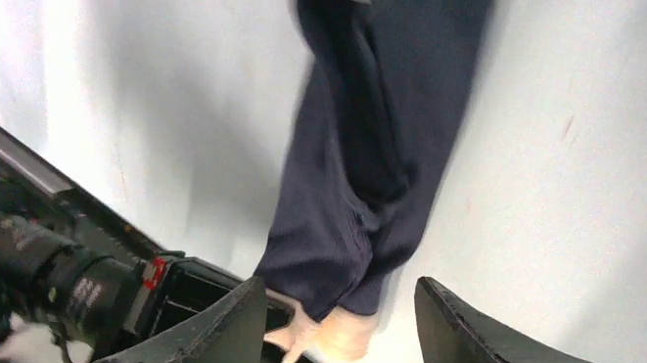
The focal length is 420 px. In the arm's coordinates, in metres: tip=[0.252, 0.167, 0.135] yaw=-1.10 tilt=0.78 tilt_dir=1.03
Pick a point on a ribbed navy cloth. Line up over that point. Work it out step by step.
Ribbed navy cloth: pixel (394, 49)
Going straight down, the gripper lands at: (435, 223)
Error right in the image: about -0.021 m
Error up in the image: about 0.096 m
Image right, in the arm's axes = (cos(yaw), sin(yaw)) = (cos(-1.10), sin(-1.10)) = (0.454, -0.891)
Image up, in the arm's axes = (-sin(yaw), cos(yaw)) = (0.891, 0.454)
Move = error right * image right + error up * image up = -0.021 * (0.454, -0.891) + 0.096 * (0.891, 0.454) = (0.076, 0.062) m
Goal = tip + move = (0.252, 0.167) + (0.076, 0.062) = (0.328, 0.229) m
Length of the move = sqrt(0.076^2 + 0.062^2) = 0.098 m
Lined up to begin with (within 0.02 m)? 0.098 >= 0.02, so no
